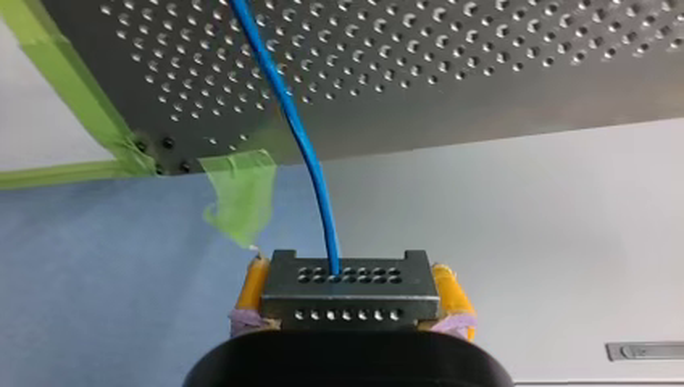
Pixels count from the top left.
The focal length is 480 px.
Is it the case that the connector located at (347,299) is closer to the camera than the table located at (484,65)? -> yes
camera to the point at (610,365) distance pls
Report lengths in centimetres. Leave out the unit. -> 69.3
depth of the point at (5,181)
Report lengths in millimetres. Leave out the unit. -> 529
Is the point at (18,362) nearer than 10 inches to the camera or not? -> no
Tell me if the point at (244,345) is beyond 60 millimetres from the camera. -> yes
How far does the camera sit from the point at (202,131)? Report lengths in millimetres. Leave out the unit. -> 430
